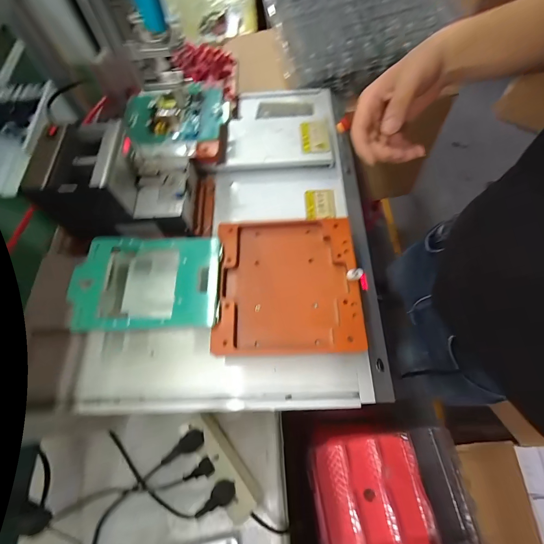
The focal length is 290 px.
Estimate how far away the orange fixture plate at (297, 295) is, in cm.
41.7
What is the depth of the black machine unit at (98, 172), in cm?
45.7
